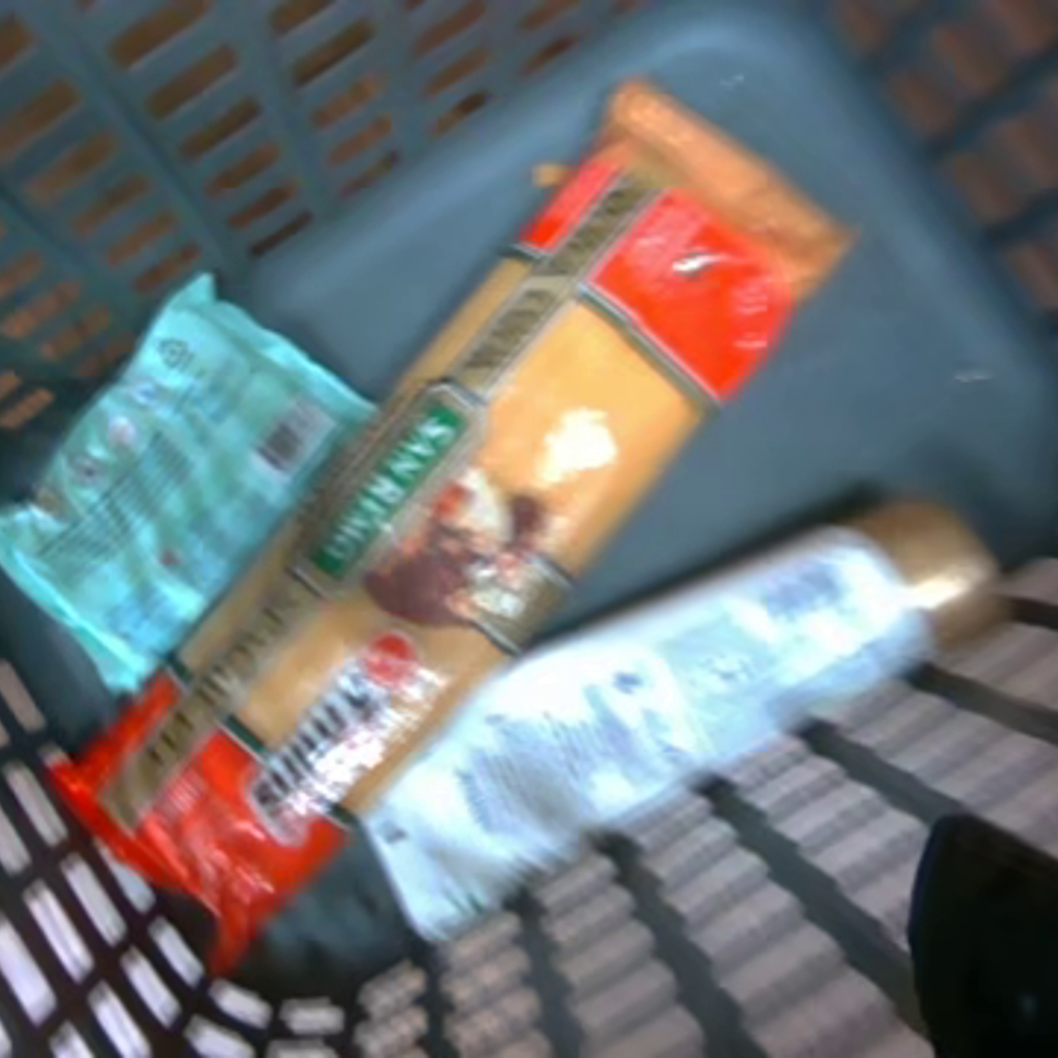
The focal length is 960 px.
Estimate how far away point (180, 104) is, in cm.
23.6
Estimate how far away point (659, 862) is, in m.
0.287
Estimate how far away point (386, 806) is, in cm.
33.4
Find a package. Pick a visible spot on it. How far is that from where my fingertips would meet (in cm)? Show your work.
Where the fingertips would meet: pixel (385, 870), depth ≈ 9.5 cm
Package: pixel (615, 327), depth ≈ 31.1 cm
Forward = object depth - fingertip depth = 31.1 - 9.5 = 21.6 cm
Right of the fingertips ≈ 7.3 cm
Down from the fingertips ≈ -10.1 cm
Total distance = √(forward² + right² + down²) = √(21.6² + 7.3² + (-10.1)²) = 24.9 cm
